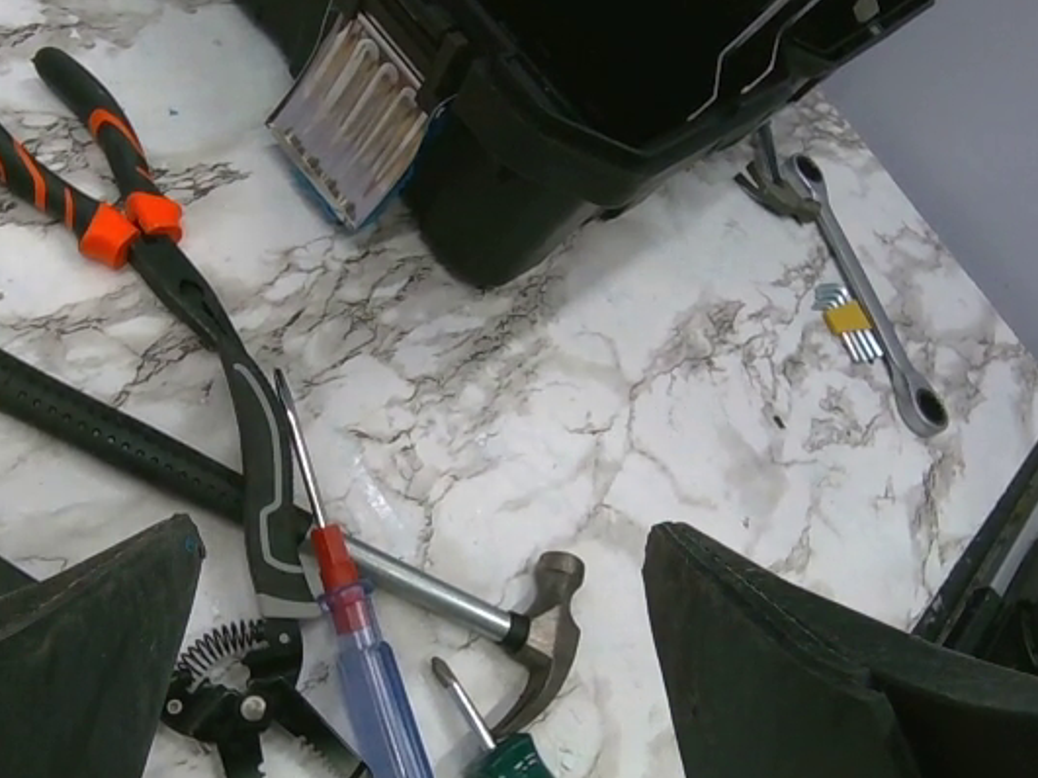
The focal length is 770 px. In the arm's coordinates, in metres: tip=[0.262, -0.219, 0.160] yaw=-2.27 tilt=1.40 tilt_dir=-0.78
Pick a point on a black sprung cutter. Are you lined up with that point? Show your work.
Black sprung cutter: at (237, 702)
Where the gripper would land if lowered straight down: (271, 678)
Offset right in the image ≈ -0.009 m
Offset up in the image ≈ -0.008 m
Image right, in the arm's axes = (cos(yaw), sin(yaw)) = (cos(-2.27), sin(-2.27)) = (-0.644, -0.765)
Image up, in the arm's axes = (-sin(yaw), cos(yaw)) = (0.765, -0.644)
Move = offset right × image right + offset up × image up = -0.009 × (-0.644, -0.765) + (-0.008) × (0.765, -0.644) = (0.000, 0.012) m
New position = tip + move = (0.262, -0.219) + (0.000, 0.012) = (0.262, -0.207) m
Distance to move = √(0.000² + 0.012²) = 0.012 m
Lined up (within 0.02 m)? 0.012 < 0.02, so yes
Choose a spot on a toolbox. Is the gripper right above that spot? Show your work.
Toolbox: at (608, 106)
Where the gripper would land if lowered straight down: (271, 678)
Offset right in the image ≈ 0.152 m
Offset up in the image ≈ 0.333 m
Image right, in the arm's axes = (cos(yaw), sin(yaw)) = (cos(-2.27), sin(-2.27)) = (-0.644, -0.765)
Image up, in the arm's axes = (-sin(yaw), cos(yaw)) = (0.765, -0.644)
Move = offset right × image right + offset up × image up = 0.152 × (-0.644, -0.765) + 0.333 × (0.765, -0.644) = (0.157, -0.331) m
New position = tip + move = (0.262, -0.219) + (0.157, -0.331) = (0.419, -0.550) m
Distance to move = √(0.157² + (-0.331)²) = 0.366 m
Lined up (within 0.02 m)? 0.366 ≥ 0.02, so no
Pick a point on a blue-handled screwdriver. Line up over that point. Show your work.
Blue-handled screwdriver: at (370, 696)
Where the gripper would land if lowered straight down: (271, 678)
Offset right in the image ≈ 0.034 m
Offset up in the image ≈ -0.004 m
Image right, in the arm's axes = (cos(yaw), sin(yaw)) = (cos(-2.27), sin(-2.27)) = (-0.644, -0.765)
Image up, in the arm's axes = (-sin(yaw), cos(yaw)) = (0.765, -0.644)
Move = offset right × image right + offset up × image up = 0.034 × (-0.644, -0.765) + (-0.004) × (0.765, -0.644) = (-0.025, -0.023) m
New position = tip + move = (0.262, -0.219) + (-0.025, -0.023) = (0.237, -0.242) m
Distance to move = √((-0.025)² + (-0.023)²) = 0.034 m
Lined up before the move (within 0.02 m)? 0.034 ≥ 0.02, so no
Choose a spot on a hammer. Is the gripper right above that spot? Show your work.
Hammer: at (90, 423)
Where the gripper would land if lowered straight down: (271, 678)
Offset right in the image ≈ -0.071 m
Offset up in the image ≈ 0.077 m
Image right, in the arm's axes = (cos(yaw), sin(yaw)) = (cos(-2.27), sin(-2.27)) = (-0.644, -0.765)
Image up, in the arm's axes = (-sin(yaw), cos(yaw)) = (0.765, -0.644)
Move = offset right × image right + offset up × image up = -0.071 × (-0.644, -0.765) + 0.077 × (0.765, -0.644) = (0.105, 0.005) m
New position = tip + move = (0.262, -0.219) + (0.105, 0.005) = (0.367, -0.214) m
Distance to move = √(0.105² + 0.005²) = 0.105 m
Lined up (within 0.02 m)? 0.105 ≥ 0.02, so no
